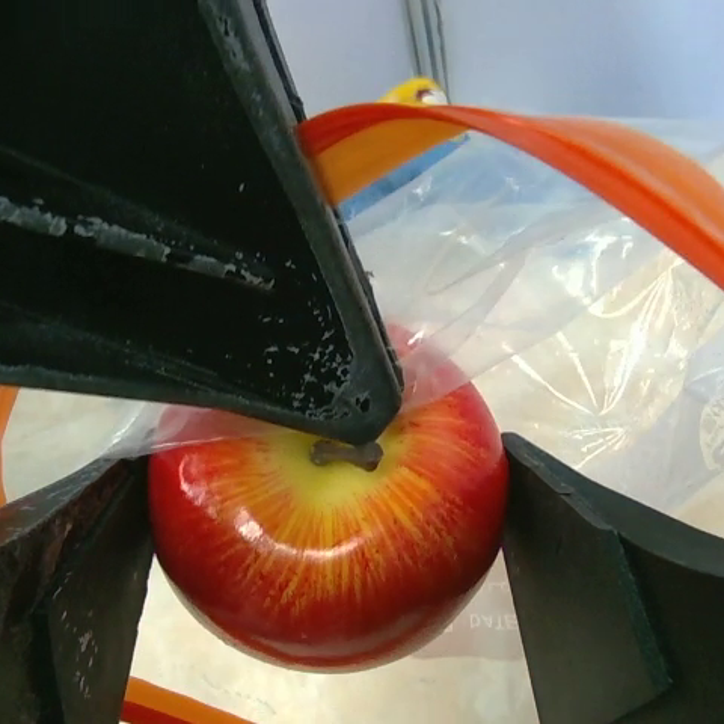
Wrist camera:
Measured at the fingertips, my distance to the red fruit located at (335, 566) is 2.0 inches.
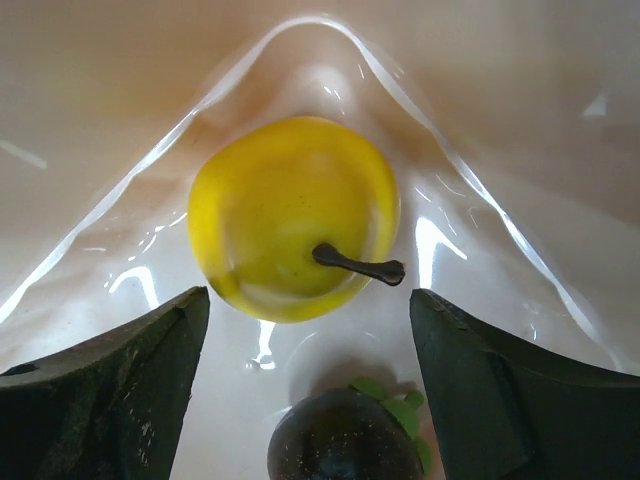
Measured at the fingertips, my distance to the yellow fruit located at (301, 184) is 1.7 inches.
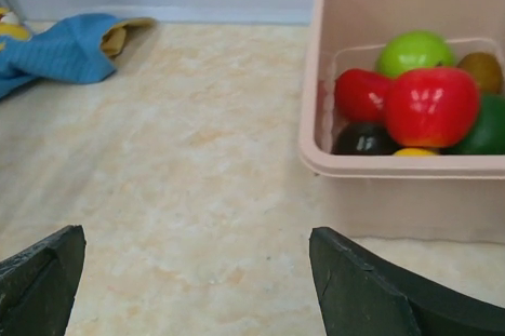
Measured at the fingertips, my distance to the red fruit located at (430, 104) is 11.8 inches.
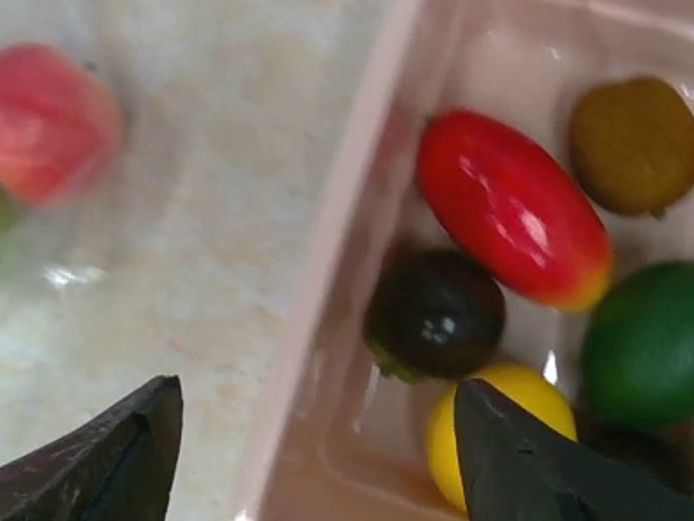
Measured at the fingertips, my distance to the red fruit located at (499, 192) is 7.5 inches.
